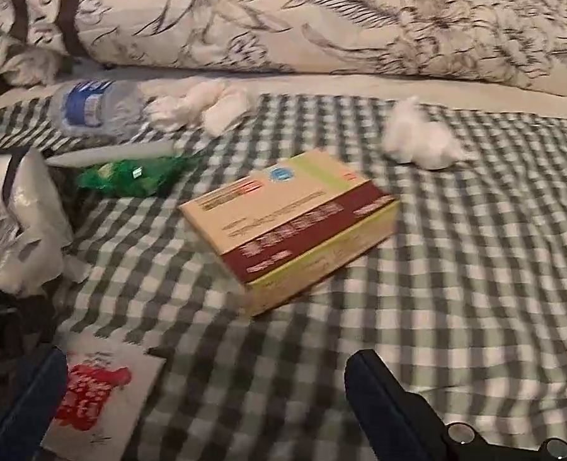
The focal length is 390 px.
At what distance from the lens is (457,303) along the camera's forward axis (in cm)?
19.5

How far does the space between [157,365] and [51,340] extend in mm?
68

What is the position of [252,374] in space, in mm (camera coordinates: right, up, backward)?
(-12, -65, -168)

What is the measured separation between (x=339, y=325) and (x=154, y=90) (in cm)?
39.2

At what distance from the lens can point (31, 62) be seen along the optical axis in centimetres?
50.6

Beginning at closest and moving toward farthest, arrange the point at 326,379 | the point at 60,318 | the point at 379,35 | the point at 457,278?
the point at 326,379 < the point at 60,318 < the point at 457,278 < the point at 379,35

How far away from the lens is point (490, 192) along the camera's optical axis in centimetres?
26.5

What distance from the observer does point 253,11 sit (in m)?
0.395

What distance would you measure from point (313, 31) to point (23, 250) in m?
0.378

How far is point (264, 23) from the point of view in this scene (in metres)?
0.399

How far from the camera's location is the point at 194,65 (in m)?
0.447

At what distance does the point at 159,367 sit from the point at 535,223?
26.1 centimetres

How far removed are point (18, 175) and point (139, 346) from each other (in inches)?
4.28

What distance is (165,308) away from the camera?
0.193 metres

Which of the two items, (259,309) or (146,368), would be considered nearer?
(146,368)

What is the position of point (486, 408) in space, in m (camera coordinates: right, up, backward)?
(0.097, -0.078, -0.147)

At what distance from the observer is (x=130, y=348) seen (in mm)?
169

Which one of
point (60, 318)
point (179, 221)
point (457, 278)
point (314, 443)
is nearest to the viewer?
point (314, 443)

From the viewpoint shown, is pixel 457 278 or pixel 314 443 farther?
pixel 457 278

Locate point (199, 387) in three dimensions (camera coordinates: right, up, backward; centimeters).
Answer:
(-3.6, -7.0, -16.1)

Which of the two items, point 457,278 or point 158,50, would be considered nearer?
point 457,278

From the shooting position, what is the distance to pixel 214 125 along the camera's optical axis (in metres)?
0.327

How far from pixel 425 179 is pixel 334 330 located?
0.152m
